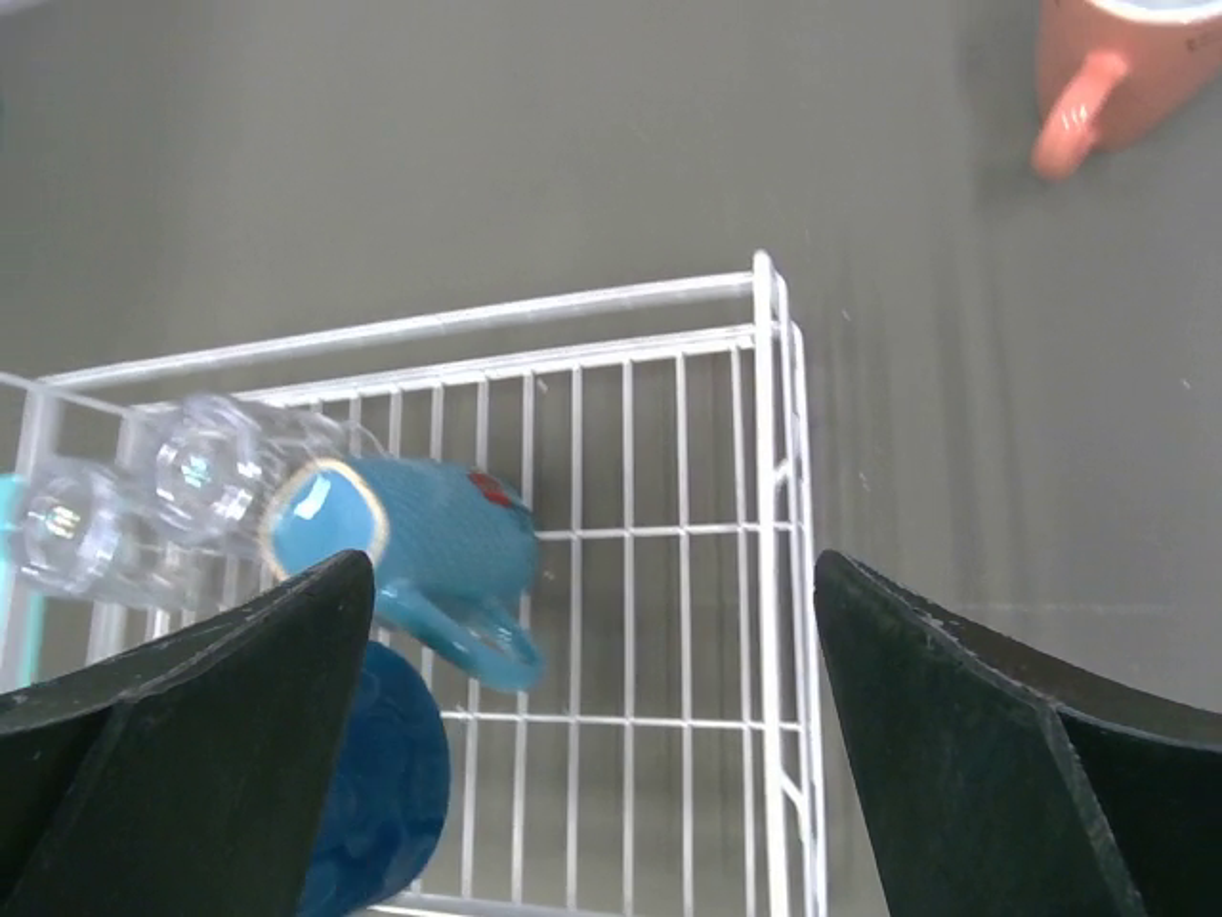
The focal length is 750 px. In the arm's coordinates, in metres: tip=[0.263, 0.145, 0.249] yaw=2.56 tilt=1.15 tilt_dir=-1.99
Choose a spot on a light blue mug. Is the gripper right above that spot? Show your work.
Light blue mug: pixel (443, 530)
Going straight down, the gripper lands at: (760, 620)
Gap right in the image ≈ -0.110 m
Gap up in the image ≈ 0.033 m
Image right, in the arm's axes = (cos(yaw), sin(yaw)) = (cos(2.56), sin(2.56)) = (-0.836, 0.549)
Image up, in the arm's axes = (-sin(yaw), cos(yaw)) = (-0.549, -0.836)
Move = gap right × image right + gap up × image up = -0.110 × (-0.836, 0.549) + 0.033 × (-0.549, -0.836) = (0.074, -0.088) m
Goal = tip + move = (0.263, 0.145) + (0.074, -0.088) = (0.337, 0.057) m
Distance to move = √(0.074² + (-0.088)²) = 0.115 m
Lined up (within 0.02 m)? 0.115 ≥ 0.02, so no
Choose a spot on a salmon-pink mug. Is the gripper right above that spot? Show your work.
Salmon-pink mug: pixel (1117, 62)
Going straight down, the gripper lands at: (760, 620)
Gap right in the image ≈ 0.157 m
Gap up in the image ≈ 0.201 m
Image right, in the arm's axes = (cos(yaw), sin(yaw)) = (cos(2.56), sin(2.56)) = (-0.836, 0.549)
Image up, in the arm's axes = (-sin(yaw), cos(yaw)) = (-0.549, -0.836)
Move = gap right × image right + gap up × image up = 0.157 × (-0.836, 0.549) + 0.201 × (-0.549, -0.836) = (-0.242, -0.082) m
Goal = tip + move = (0.263, 0.145) + (-0.242, -0.082) = (0.021, 0.063) m
Distance to move = √((-0.242)² + (-0.082)²) = 0.256 m
Lined up (within 0.02 m)? 0.256 ≥ 0.02, so no
